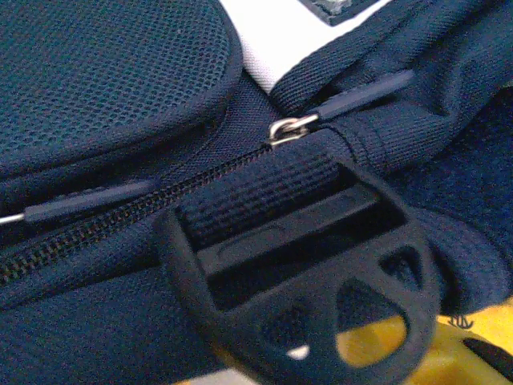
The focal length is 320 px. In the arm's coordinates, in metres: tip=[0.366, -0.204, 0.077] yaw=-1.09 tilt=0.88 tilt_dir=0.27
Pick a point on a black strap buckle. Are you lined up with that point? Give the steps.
Black strap buckle: pixel (232, 325)
Where the gripper would land if lowered vertically: (262, 309)
Error right in the picture: about -0.015 m
Error up in the picture: about -0.005 m
Picture right, in the arm's axes = (cos(yaw), sin(yaw)) = (cos(-1.09), sin(-1.09)) = (0.462, -0.887)
Picture up, in the arm's axes = (-sin(yaw), cos(yaw)) = (0.887, 0.462)
Move = error right * picture right + error up * picture up = -0.015 * (0.462, -0.887) + (-0.005) * (0.887, 0.462) = (-0.011, 0.011) m
Goal = tip + move = (0.366, -0.204) + (-0.011, 0.011) = (0.355, -0.193) m
Length of the move = sqrt((-0.011)^2 + 0.011^2) = 0.016 m
Lined up (within 0.02 m)? 0.016 < 0.02, so yes
